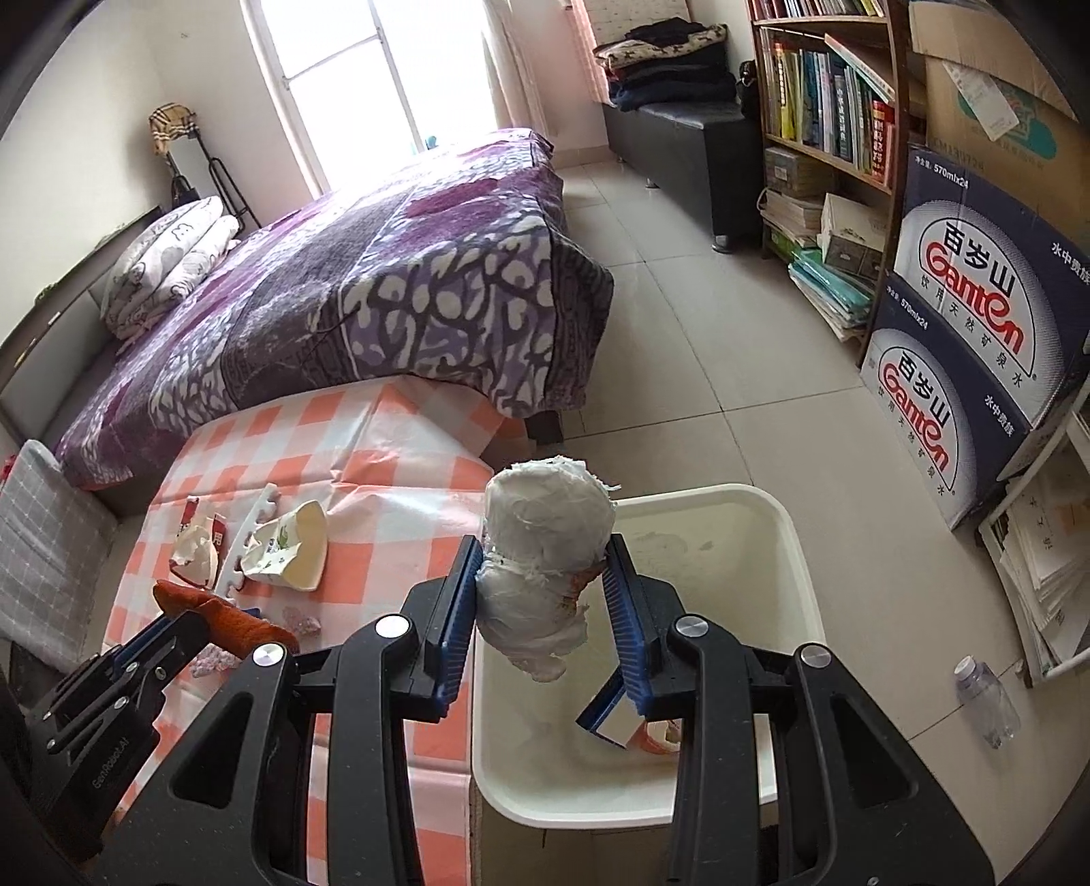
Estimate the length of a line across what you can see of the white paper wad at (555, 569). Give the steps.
True size ≈ 3.1 cm
Edges: (483, 563), (599, 574)
Size in pixels = √((599 − 483)² + (574 − 563)²) = 117 px
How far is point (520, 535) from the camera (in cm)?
9.9
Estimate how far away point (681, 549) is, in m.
0.341
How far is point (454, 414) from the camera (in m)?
0.532
